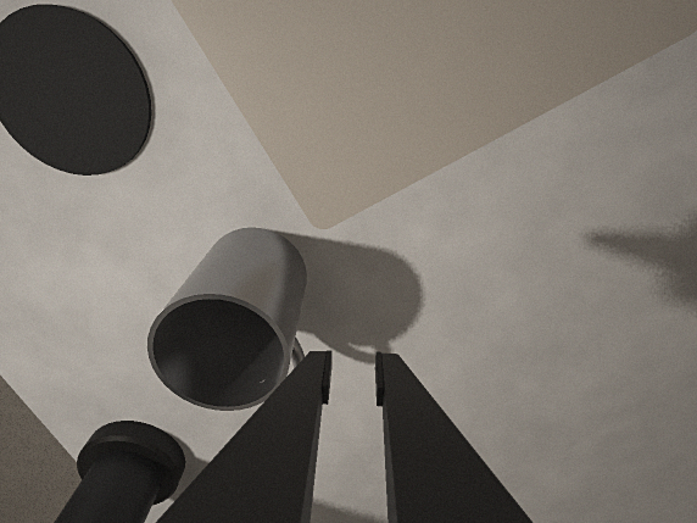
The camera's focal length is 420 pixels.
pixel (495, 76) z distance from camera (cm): 26.5
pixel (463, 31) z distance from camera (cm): 25.5
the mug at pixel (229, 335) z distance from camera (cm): 30.2
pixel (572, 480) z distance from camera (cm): 40.8
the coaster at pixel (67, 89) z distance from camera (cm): 26.4
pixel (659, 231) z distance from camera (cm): 30.6
